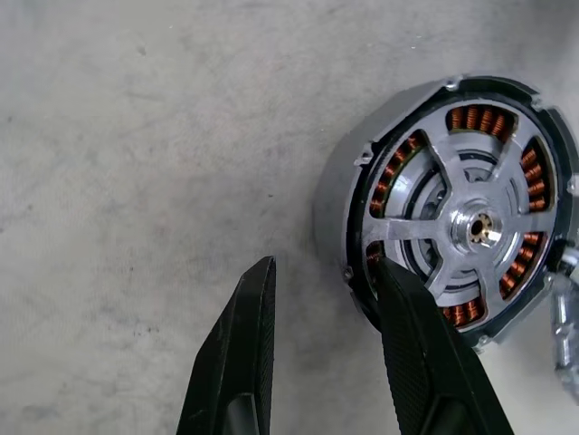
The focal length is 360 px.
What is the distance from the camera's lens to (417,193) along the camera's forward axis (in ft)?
0.33

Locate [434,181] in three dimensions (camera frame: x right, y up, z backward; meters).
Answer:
(0.042, 0.010, -0.100)

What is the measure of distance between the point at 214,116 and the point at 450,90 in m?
0.07

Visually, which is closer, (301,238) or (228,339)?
(228,339)

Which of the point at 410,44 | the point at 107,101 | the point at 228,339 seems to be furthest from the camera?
the point at 410,44

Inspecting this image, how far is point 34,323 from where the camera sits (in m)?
0.10

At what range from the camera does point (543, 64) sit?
0.14 metres

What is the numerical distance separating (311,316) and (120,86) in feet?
0.30

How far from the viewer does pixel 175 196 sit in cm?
10.4

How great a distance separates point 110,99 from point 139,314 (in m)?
0.06

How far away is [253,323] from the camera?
0.07m

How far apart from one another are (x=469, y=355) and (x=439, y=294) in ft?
0.13

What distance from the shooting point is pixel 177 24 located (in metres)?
0.10

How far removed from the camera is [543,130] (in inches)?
4.36

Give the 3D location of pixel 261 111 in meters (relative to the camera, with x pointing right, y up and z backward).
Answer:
(-0.007, 0.032, -0.109)

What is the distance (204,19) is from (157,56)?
17mm

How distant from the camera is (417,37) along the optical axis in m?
0.12

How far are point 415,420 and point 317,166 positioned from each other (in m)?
0.07

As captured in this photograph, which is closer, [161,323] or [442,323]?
[442,323]

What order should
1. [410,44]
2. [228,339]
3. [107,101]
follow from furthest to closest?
1. [410,44]
2. [107,101]
3. [228,339]

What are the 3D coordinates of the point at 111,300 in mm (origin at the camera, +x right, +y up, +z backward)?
(-50, -24, -102)

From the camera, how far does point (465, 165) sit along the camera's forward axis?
109 mm

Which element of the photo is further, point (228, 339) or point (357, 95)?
point (357, 95)
